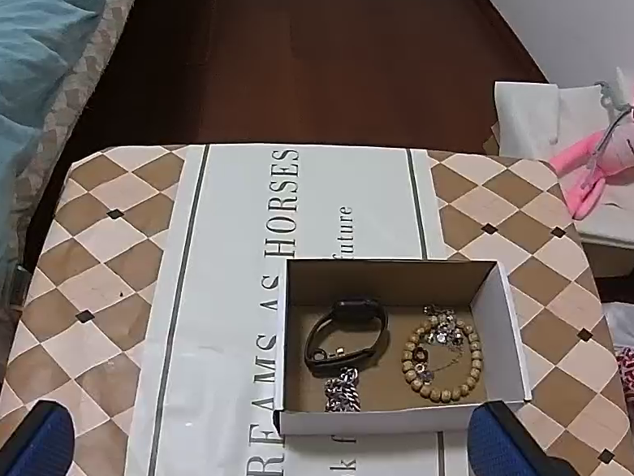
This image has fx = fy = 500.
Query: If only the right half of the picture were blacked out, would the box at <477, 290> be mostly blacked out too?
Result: yes
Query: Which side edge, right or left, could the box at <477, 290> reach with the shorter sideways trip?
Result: right
